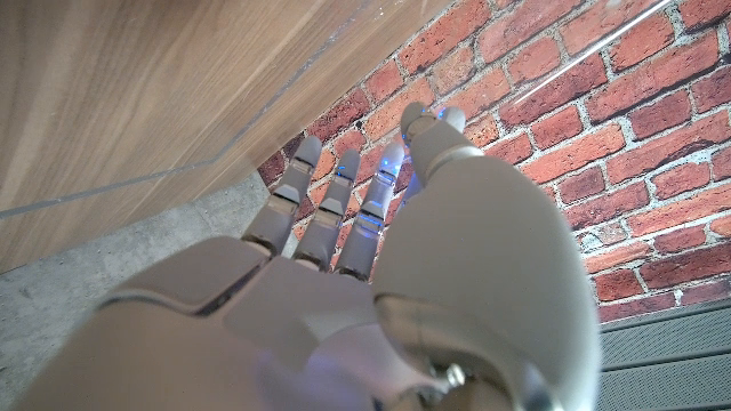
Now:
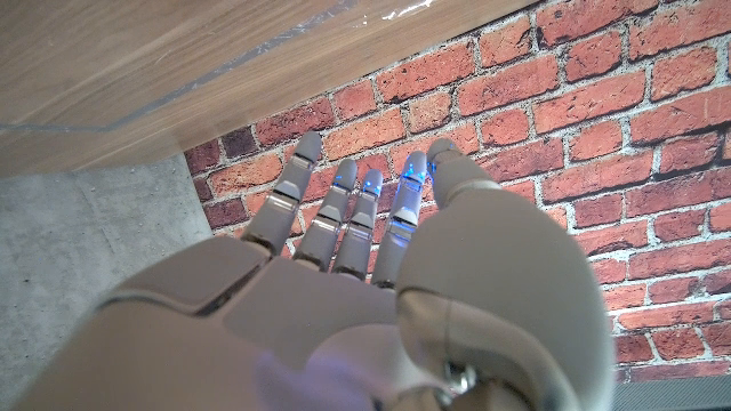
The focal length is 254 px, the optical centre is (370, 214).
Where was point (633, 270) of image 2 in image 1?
[719, 169]
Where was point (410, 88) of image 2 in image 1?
[431, 54]
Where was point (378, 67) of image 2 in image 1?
[399, 45]
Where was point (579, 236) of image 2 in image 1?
[642, 149]
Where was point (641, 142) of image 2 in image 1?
[698, 25]
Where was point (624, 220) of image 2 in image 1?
[696, 118]
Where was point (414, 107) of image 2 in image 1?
[438, 71]
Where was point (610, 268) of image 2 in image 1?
[689, 174]
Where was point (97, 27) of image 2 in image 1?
[216, 88]
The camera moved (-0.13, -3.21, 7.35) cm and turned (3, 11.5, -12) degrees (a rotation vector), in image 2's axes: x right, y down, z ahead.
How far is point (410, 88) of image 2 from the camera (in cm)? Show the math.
Same point in image 1: (431, 54)
Lens distortion: small, but non-square pixels can throw off triangulation
Depth by eye ~ 51.2 cm
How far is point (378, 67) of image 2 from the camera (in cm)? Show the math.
Same point in image 1: (399, 45)
Lens distortion: small, but non-square pixels can throw off triangulation
Depth by eye ~ 49.5 cm
